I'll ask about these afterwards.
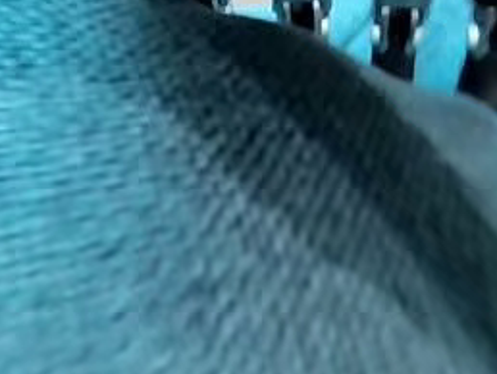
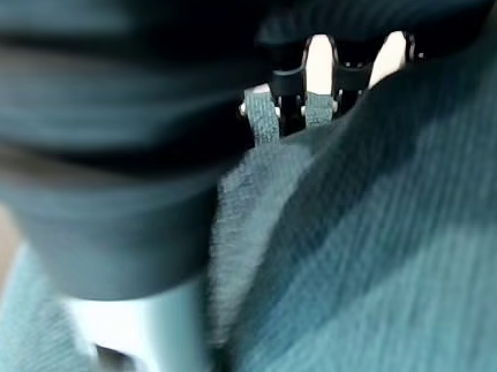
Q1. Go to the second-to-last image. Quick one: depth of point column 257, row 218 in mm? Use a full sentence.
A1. The camera depth at point column 257, row 218 is 89 mm.

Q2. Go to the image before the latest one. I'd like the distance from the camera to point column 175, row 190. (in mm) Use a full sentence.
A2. Point column 175, row 190 is at a depth of 91 mm.

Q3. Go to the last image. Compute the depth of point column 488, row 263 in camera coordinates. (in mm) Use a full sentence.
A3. The z-distance from the camera to point column 488, row 263 is 63 mm.

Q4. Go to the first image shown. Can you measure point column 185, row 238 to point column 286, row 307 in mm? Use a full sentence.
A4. Point column 185, row 238 and point column 286, row 307 sit about 17 mm from each other.

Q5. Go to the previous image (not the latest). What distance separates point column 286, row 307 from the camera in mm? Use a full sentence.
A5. From the lens, point column 286, row 307 is about 82 mm away.

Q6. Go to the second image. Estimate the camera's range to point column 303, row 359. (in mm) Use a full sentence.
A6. Point column 303, row 359 sits 74 mm from the camera.

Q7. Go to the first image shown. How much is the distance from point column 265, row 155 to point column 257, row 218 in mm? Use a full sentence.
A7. The actual distance between point column 265, row 155 and point column 257, row 218 is close to 11 mm.

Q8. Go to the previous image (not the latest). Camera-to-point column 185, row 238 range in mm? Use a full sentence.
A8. The depth of point column 185, row 238 is 87 mm.

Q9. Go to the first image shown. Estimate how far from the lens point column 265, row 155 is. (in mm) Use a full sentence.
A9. The camera is separated from point column 265, row 155 by 95 mm.

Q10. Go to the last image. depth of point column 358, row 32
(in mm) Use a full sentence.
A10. Point column 358, row 32 appears at a camera distance of 80 mm.

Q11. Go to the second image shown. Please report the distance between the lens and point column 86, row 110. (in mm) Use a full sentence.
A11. The distance from the camera to point column 86, row 110 is 52 mm.

